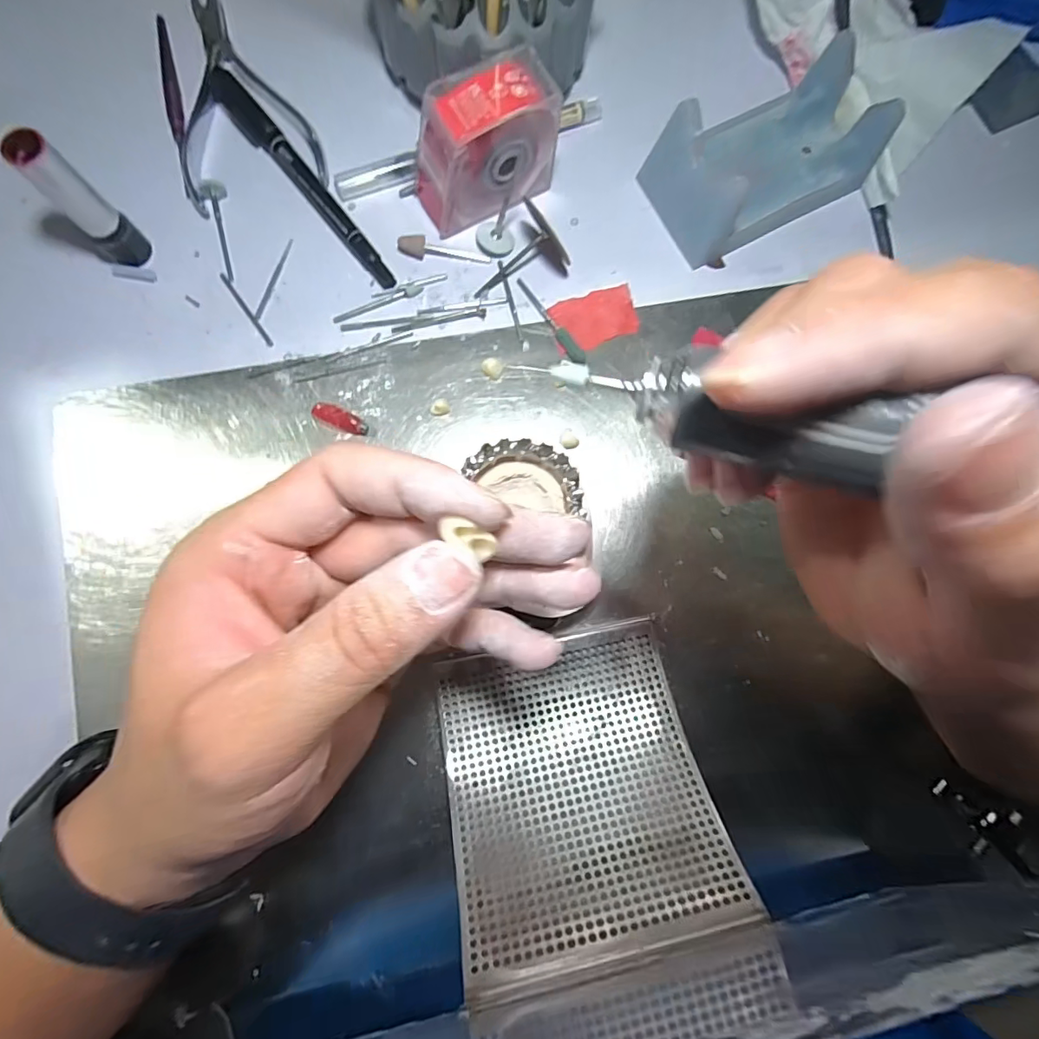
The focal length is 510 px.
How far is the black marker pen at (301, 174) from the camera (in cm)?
25.1
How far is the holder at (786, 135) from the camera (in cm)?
24.7
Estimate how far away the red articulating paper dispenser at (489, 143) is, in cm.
23.3
